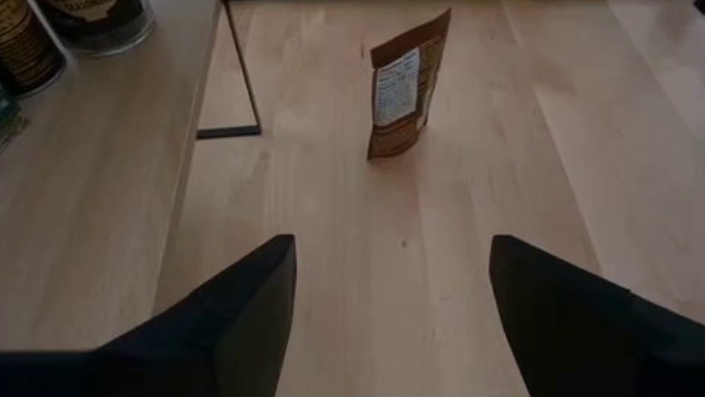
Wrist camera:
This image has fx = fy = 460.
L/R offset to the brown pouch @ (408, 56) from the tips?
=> 30 mm right, roughly.
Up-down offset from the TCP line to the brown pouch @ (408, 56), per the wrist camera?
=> Approximately 23 mm up.
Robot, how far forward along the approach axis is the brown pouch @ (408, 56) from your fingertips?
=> Approximately 251 mm.
